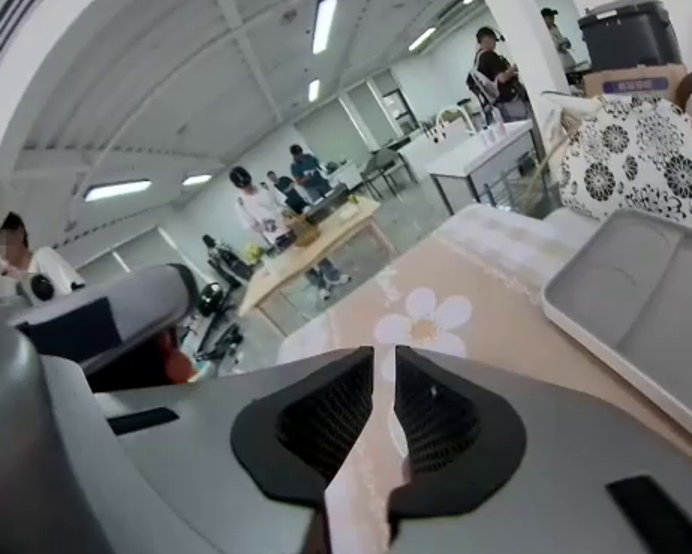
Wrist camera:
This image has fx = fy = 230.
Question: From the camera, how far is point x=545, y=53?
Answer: 59.4cm

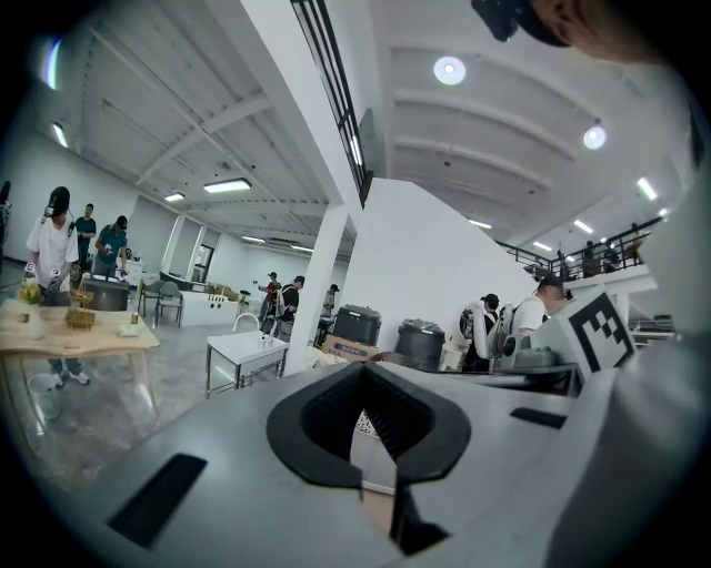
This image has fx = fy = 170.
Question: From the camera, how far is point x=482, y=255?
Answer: 253.5cm

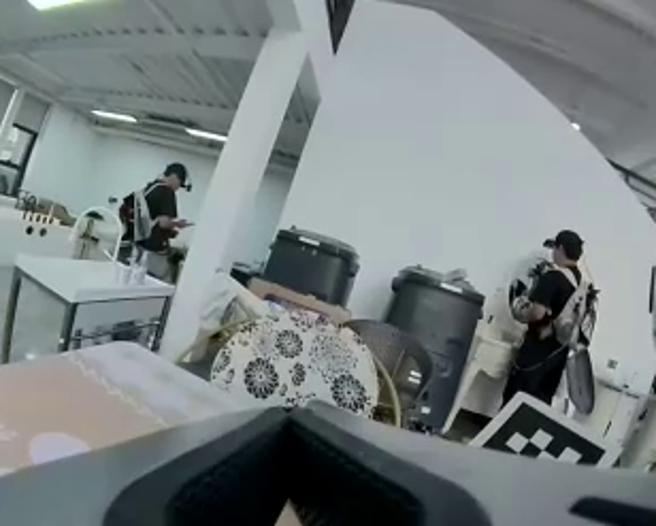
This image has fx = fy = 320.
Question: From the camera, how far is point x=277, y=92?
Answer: 183.3cm

